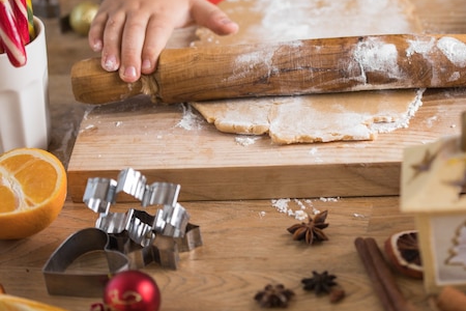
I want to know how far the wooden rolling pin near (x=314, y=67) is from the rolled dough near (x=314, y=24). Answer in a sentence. The direct distance between the wooden rolling pin near (x=314, y=67) and the rolled dough near (x=314, y=24) works out to 133 millimetres.
